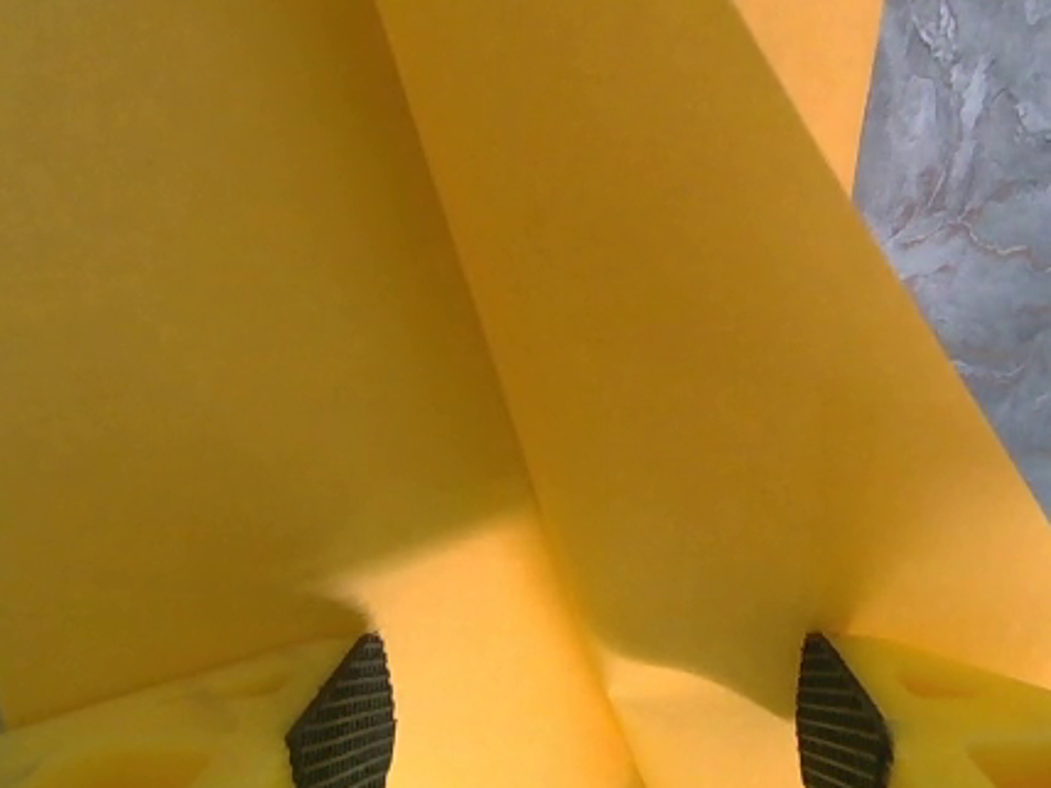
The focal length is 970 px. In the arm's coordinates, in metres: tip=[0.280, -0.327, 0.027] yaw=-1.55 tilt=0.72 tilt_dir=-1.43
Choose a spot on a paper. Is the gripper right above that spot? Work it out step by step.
Paper: pixel (190, 55)
Where the gripper would land: (527, 637)
Gap right in the image ≈ -0.026 m
Gap up in the image ≈ 0.060 m
Image right, in the arm's axes = (cos(yaw), sin(yaw)) = (cos(-1.55), sin(-1.55)) = (0.021, -1.000)
Image up, in the arm's axes = (-sin(yaw), cos(yaw)) = (1.000, 0.021)
Move = gap right × image right + gap up × image up = -0.026 × (0.021, -1.000) + 0.060 × (1.000, 0.021) = (0.059, 0.027) m
New position = tip + move = (0.280, -0.327) + (0.059, 0.027) = (0.339, -0.300) m
Distance to move = √(0.059² + 0.027²) = 0.065 m
Lined up (within 0.02 m)? 0.065 ≥ 0.02, so no
